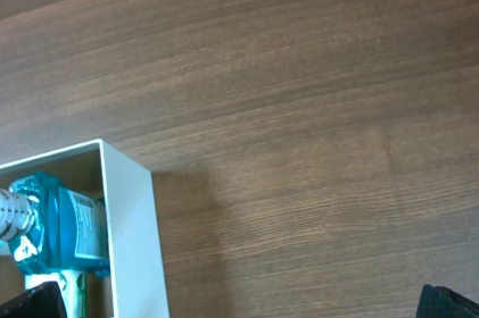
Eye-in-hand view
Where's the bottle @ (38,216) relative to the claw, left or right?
left
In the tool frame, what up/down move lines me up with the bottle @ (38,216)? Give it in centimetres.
down by 6.7
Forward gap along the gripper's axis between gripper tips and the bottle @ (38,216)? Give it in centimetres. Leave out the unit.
14.5
